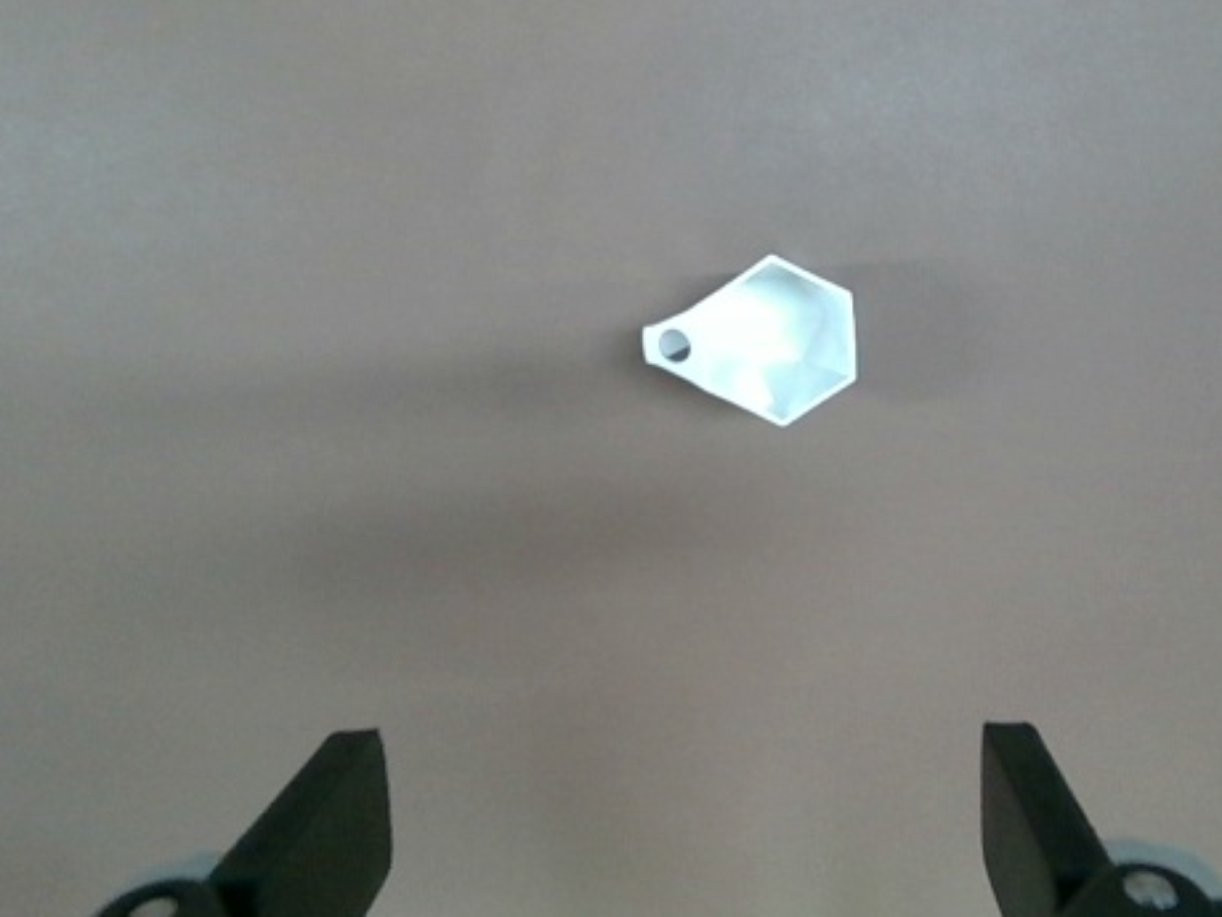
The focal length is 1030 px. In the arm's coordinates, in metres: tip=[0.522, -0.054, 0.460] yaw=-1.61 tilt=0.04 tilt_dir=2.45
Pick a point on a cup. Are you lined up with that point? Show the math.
Cup: at (761, 338)
Where the gripper would land: (746, 359)
Offset right in the picture: about 0.009 m
Offset up in the picture: about 0.011 m
Picture right, in the arm's axes = (cos(yaw), sin(yaw)) = (cos(-1.61), sin(-1.61)) = (-0.039, -0.999)
Picture up, in the arm's axes = (-sin(yaw), cos(yaw)) = (0.999, -0.039)
Move = offset right * picture right + offset up * picture up = 0.009 * (-0.039, -0.999) + 0.011 * (0.999, -0.039) = (0.011, -0.009) m
New position = tip + move = (0.522, -0.054) + (0.011, -0.009) = (0.533, -0.063) m
Distance to move = sqrt(0.011^2 + (-0.009)^2) = 0.014 m
Lined up (within 0.02 m)? 0.014 < 0.02, so yes
